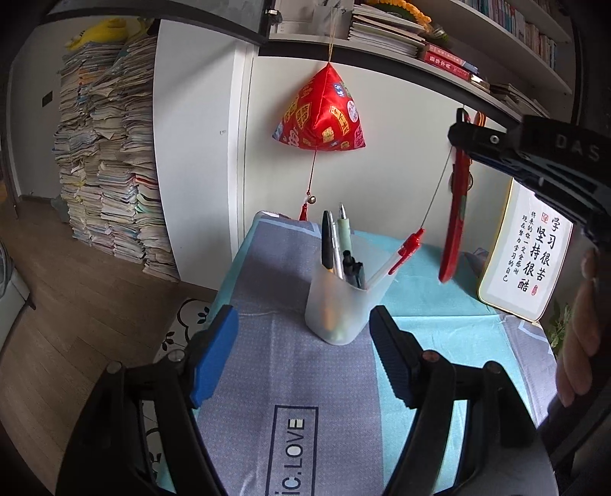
Input: Tell me the distance from the viewpoint to the frosted translucent pen cup at [338, 305].
Output: ~202 mm
Input: What's the range from the camera to the spot at pixel [348, 222]?
Output: ~221 mm
Input: What depth would a depth sensor at the camera report for the spot at pixel [192, 194]?
Output: ~581 mm
Input: What's the length of the vector from the spot at pixel [192, 194] to the frosted translucent pen cup at [338, 305]?
Output: ~549 mm
Input: Estimate the real-world distance between the spot at pixel [348, 222] and the spot at pixel [421, 305].
Output: ~180 mm
Input: Would you say the spot at pixel [421, 305] is behind the spot at pixel [356, 129], depth-wise, from the camera's view? Write 1 for yes and 0 for no.
Output: 0
Input: From the camera, how far is the spot at pixel [261, 111]?
Output: ~489 mm
